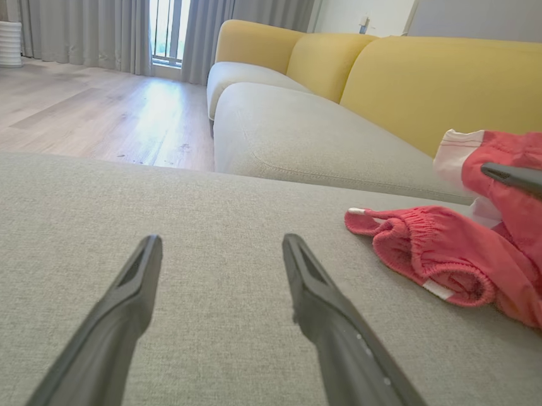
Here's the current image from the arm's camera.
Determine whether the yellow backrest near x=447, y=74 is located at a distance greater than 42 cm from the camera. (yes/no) Yes
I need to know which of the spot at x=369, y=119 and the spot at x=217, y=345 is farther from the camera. spot at x=369, y=119
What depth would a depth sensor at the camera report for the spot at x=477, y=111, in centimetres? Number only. 88.0
